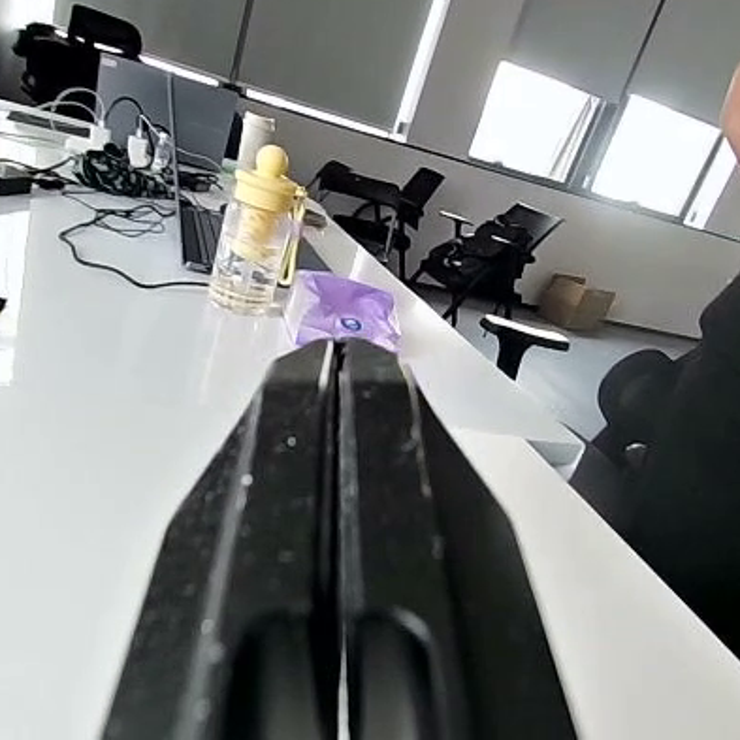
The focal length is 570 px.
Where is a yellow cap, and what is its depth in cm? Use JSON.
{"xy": [264, 189], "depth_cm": 59.8}
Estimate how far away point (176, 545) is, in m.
0.061
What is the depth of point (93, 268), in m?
0.650
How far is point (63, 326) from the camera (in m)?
0.502
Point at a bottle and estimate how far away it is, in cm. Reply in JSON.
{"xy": [255, 232], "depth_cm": 61.5}
